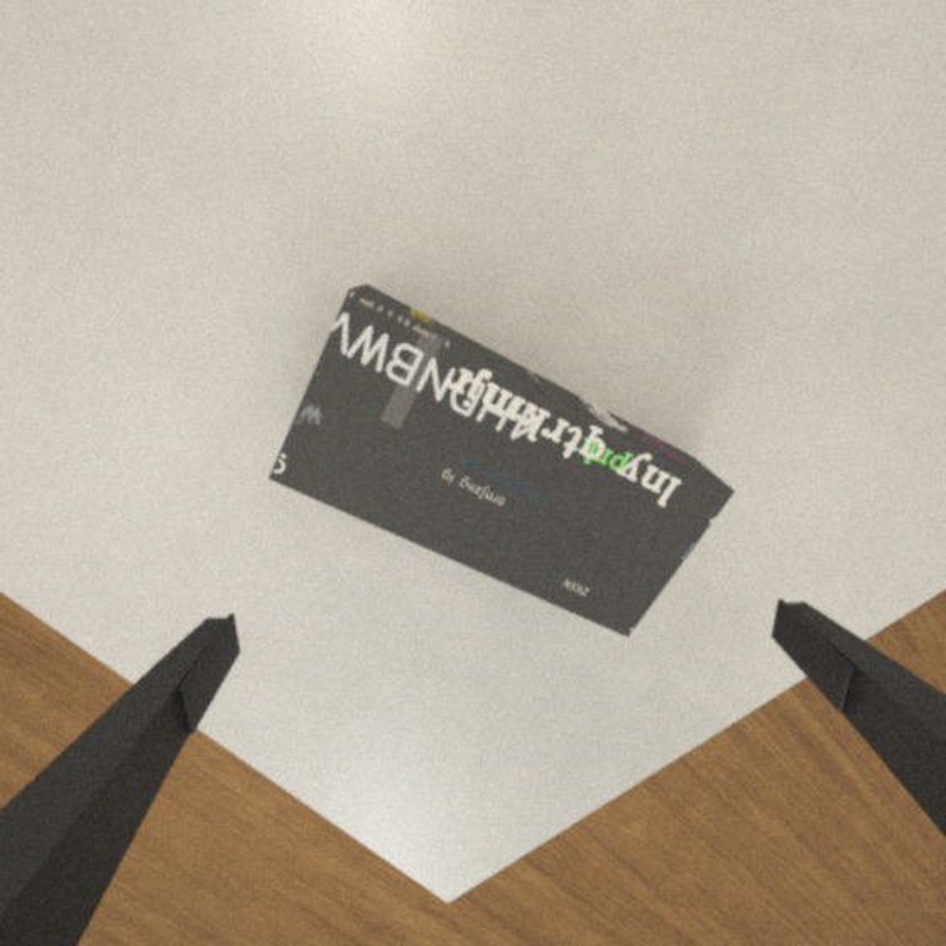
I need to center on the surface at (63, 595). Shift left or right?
left
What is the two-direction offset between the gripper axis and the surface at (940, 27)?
right: 0.128 m, up: 0.134 m
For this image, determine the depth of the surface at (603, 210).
about 0.175 m
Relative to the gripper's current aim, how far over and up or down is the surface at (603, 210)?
right: 0.036 m, up: 0.087 m
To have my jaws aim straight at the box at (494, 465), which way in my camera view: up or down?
up
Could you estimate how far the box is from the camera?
about 0.168 m
